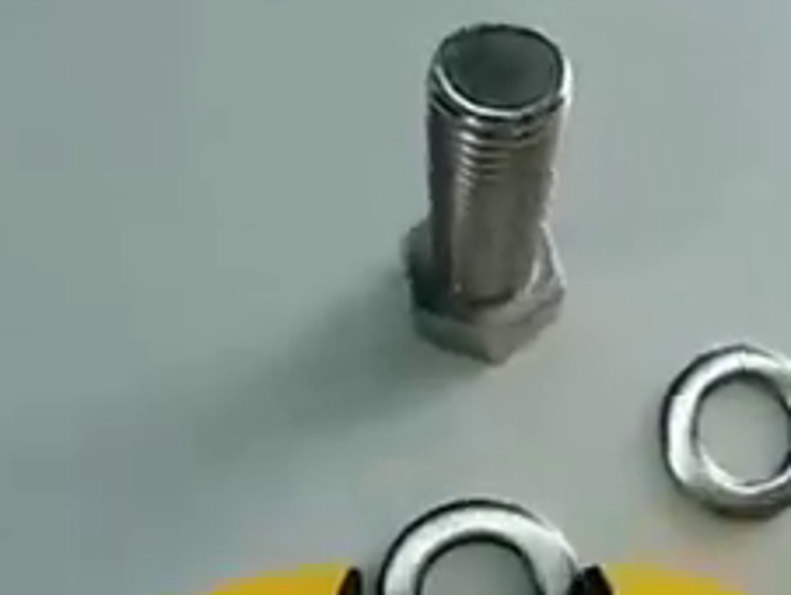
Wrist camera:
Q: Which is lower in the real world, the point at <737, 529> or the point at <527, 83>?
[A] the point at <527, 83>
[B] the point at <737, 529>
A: B
